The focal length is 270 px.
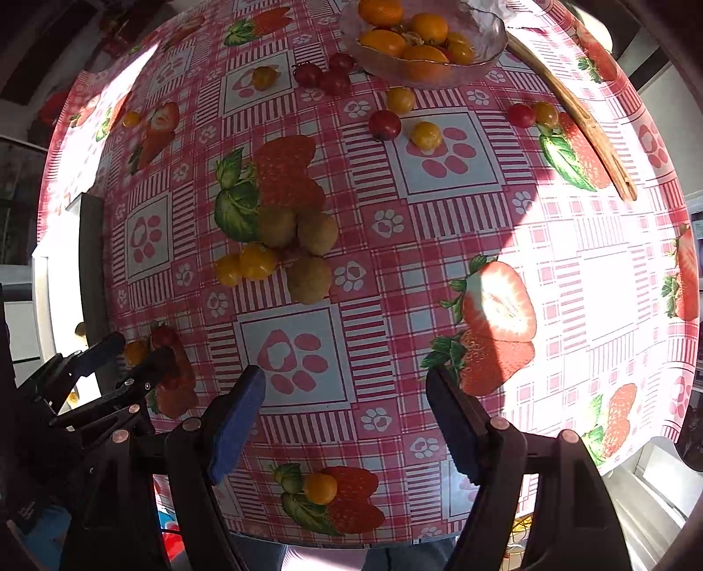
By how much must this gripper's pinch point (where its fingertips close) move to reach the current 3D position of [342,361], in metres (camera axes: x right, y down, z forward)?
(-0.003, 0.002, 0.036)

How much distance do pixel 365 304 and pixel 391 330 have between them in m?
0.02

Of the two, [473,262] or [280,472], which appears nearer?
[473,262]

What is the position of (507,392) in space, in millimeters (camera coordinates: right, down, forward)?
(108, 61, 148)

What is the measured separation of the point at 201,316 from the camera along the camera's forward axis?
18.0cm

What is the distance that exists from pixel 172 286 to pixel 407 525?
10.69 inches

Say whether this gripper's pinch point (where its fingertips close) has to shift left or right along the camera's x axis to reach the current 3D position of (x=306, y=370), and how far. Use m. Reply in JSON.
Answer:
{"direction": "left", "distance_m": 0.026}

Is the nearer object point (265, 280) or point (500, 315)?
point (500, 315)

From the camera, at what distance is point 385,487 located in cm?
16.1

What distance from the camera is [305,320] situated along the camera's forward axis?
168 mm

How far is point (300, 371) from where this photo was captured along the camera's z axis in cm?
16.9

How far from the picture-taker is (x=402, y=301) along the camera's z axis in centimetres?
15.8

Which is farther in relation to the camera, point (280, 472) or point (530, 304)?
point (280, 472)

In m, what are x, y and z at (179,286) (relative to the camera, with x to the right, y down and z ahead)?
(-0.129, -0.010, 0.184)

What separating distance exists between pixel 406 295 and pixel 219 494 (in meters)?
0.24

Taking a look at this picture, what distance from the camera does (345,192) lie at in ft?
0.53

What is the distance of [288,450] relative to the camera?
0.17 m

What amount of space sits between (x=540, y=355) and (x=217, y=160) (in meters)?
0.28

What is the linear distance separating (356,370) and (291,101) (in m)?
0.20

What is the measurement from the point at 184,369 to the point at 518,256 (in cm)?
25.6

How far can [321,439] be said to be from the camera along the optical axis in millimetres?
168

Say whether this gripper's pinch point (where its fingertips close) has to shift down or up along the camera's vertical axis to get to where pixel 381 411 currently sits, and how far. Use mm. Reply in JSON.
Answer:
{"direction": "down", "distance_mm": 34}

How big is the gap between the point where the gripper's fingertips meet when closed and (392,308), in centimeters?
5.1

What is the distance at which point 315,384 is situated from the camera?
0.17m

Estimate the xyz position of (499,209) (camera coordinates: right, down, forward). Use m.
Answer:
(0.100, -0.058, 0.147)
